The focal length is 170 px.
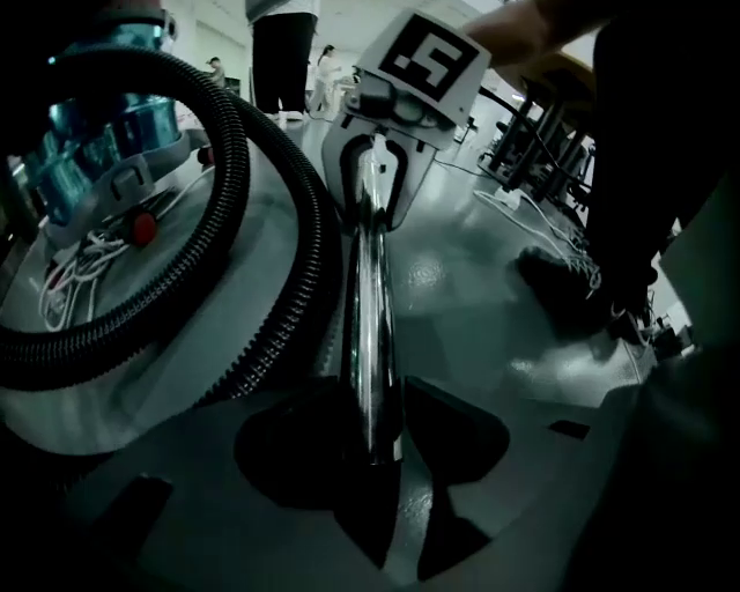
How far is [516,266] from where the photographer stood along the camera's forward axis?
0.26m

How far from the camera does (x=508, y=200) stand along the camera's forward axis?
488 mm

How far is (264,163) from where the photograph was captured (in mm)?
374

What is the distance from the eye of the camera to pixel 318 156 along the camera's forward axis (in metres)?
0.43

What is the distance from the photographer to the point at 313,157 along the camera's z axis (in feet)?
1.40
